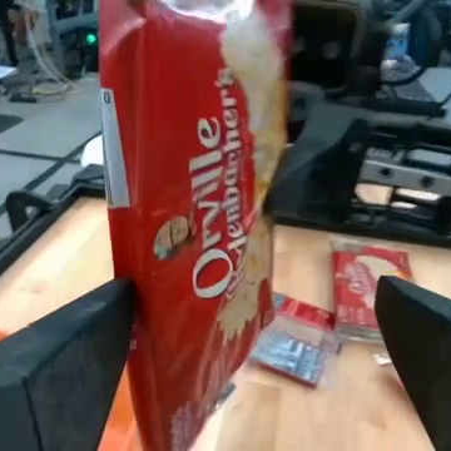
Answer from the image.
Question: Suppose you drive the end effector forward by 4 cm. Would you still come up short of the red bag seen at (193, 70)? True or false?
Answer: False.

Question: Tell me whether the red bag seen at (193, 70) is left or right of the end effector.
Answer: Left.

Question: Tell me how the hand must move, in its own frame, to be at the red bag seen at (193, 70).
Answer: 1.7 cm left / 5.8 cm up / 1.5 cm forward.

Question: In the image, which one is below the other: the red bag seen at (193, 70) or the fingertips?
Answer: The fingertips.

